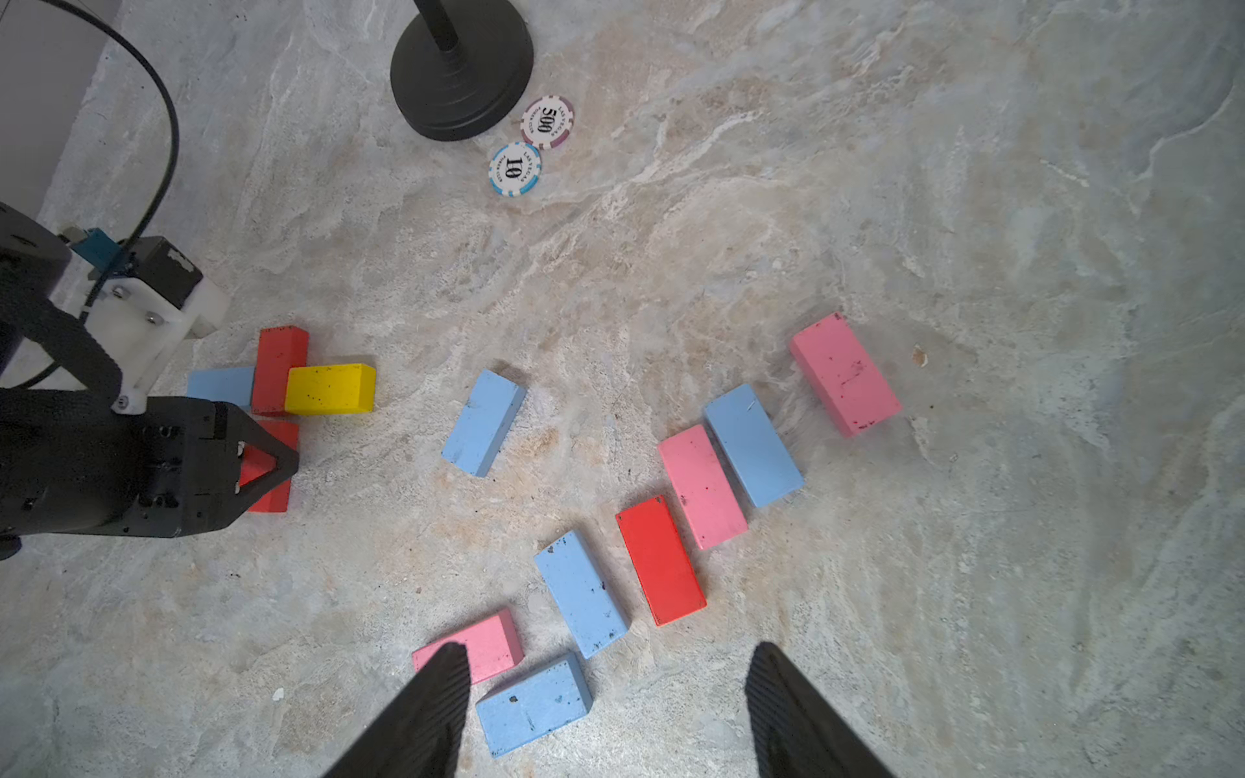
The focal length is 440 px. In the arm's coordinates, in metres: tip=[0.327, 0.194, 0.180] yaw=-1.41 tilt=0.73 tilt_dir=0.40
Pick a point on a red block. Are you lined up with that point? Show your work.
Red block: at (650, 536)
Going straight down, the gripper lands at: (665, 577)
Offset right in the picture ~ -0.007 m
Offset up in the picture ~ 0.020 m
Picture right, in the arm's axes = (cos(yaw), sin(yaw)) = (cos(-1.41), sin(-1.41)) = (0.160, -0.987)
Picture up, in the arm's axes = (-sin(yaw), cos(yaw)) = (0.987, 0.160)
Move = offset right * picture right + offset up * picture up = -0.007 * (0.160, -0.987) + 0.020 * (0.987, 0.160) = (0.019, 0.010) m
Target = tip + move = (0.327, 0.194) + (0.019, 0.010) = (0.346, 0.204) m
Distance to move = sqrt(0.019**2 + 0.010**2) = 0.021 m
Lined up (within 0.02 m)? 0.021 >= 0.02, so no
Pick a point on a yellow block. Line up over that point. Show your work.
Yellow block: at (326, 387)
Going straight down, the gripper lands at: (665, 577)
Offset right in the picture ~ -0.232 m
Offset up in the picture ~ 0.114 m
Picture right, in the arm's axes = (cos(yaw), sin(yaw)) = (cos(-1.41), sin(-1.41)) = (0.160, -0.987)
Picture up, in the arm's axes = (-sin(yaw), cos(yaw)) = (0.987, 0.160)
Move = offset right * picture right + offset up * picture up = -0.232 * (0.160, -0.987) + 0.114 * (0.987, 0.160) = (0.075, 0.247) m
Target = tip + move = (0.327, 0.194) + (0.075, 0.247) = (0.402, 0.441) m
Distance to move = sqrt(0.075**2 + 0.247**2) = 0.258 m
Lined up to begin with (within 0.02 m)? 0.258 >= 0.02, so no
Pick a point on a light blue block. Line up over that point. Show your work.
Light blue block: at (533, 706)
Going straight down, the gripper lands at: (665, 577)
Offset right in the picture ~ -0.073 m
Offset up in the picture ~ -0.065 m
Picture right, in the arm's axes = (cos(yaw), sin(yaw)) = (cos(-1.41), sin(-1.41)) = (0.160, -0.987)
Picture up, in the arm's axes = (-sin(yaw), cos(yaw)) = (0.987, 0.160)
Move = offset right * picture right + offset up * picture up = -0.073 * (0.160, -0.987) + (-0.065) * (0.987, 0.160) = (-0.076, 0.062) m
Target = tip + move = (0.327, 0.194) + (-0.076, 0.062) = (0.251, 0.256) m
Distance to move = sqrt((-0.076)**2 + 0.062**2) = 0.098 m
Lined up to begin with (within 0.02 m)? 0.098 >= 0.02, so no
